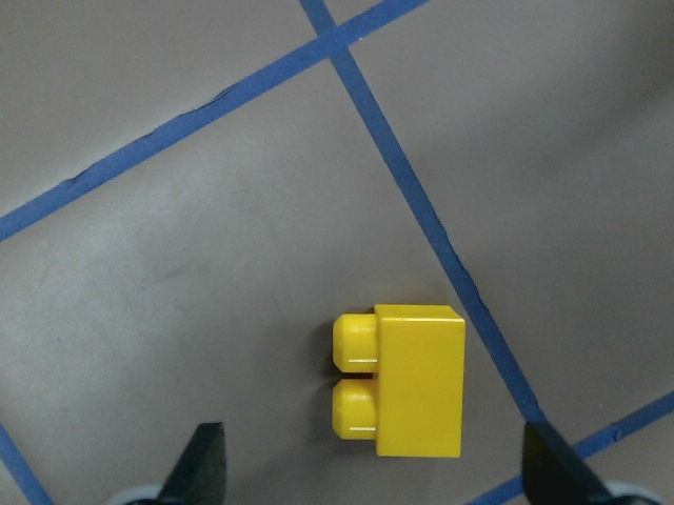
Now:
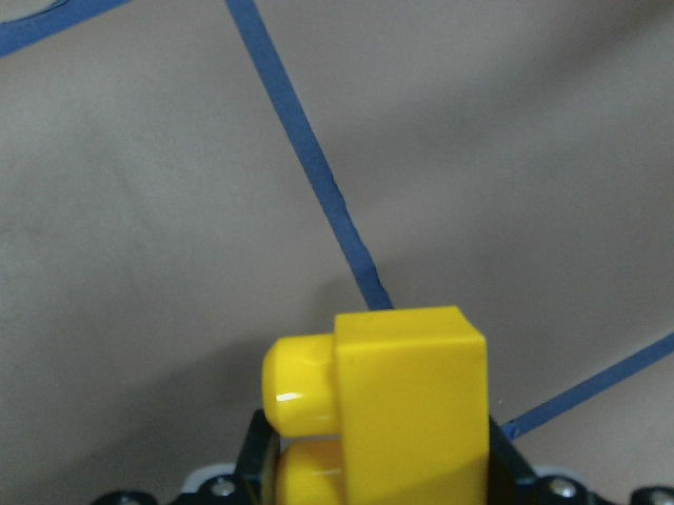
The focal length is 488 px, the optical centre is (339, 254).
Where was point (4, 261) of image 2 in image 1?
[183, 293]
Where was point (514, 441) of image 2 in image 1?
[615, 445]
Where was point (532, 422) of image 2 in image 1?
[633, 425]
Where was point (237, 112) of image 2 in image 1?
[355, 165]
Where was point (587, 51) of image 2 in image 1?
[658, 83]
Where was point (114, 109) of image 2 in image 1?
[261, 172]
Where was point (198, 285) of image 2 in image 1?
[328, 307]
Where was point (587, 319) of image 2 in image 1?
out of view
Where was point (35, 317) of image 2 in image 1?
[205, 336]
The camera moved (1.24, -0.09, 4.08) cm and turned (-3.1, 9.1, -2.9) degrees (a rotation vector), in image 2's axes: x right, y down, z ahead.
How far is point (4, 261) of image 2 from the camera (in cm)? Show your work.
Match in image 1: (183, 293)
Lens distortion: small
With the camera's turn undone = (183, 293) rotated by (3.1, -9.1, 2.9) degrees = (91, 258)
Parallax in x = 91 − 4 = 87 px
Pixels from centre = 91 − 339 = -248 px
Depth = (focal length × move right − pixels from centre × move ahead) ÷ parallax = (488 × 1.24 − (-248) × 4.08) ÷ 87 = (605.12 − (-1011.84)) ÷ 87 = 1616.96 ÷ 87 = 18.6 cm
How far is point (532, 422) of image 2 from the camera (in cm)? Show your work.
Match in image 1: (633, 425)
Lens distortion: small
With the camera's turn undone = (633, 425) rotated by (3.1, -9.1, 2.9) degrees = (525, 396)
Parallax in y = 396 − 422 = -26 px
Pixels from centre = 396 − 254 = 142 px
Depth = (focal length × move down − pixels from centre × move ahead) ÷ parallax = (488 × (-0.09) − 142 × 4.08) ÷ (-26) = (-43.92 − 579.36) ÷ (-26) = -623.28 ÷ (-26) = 24.0 cm
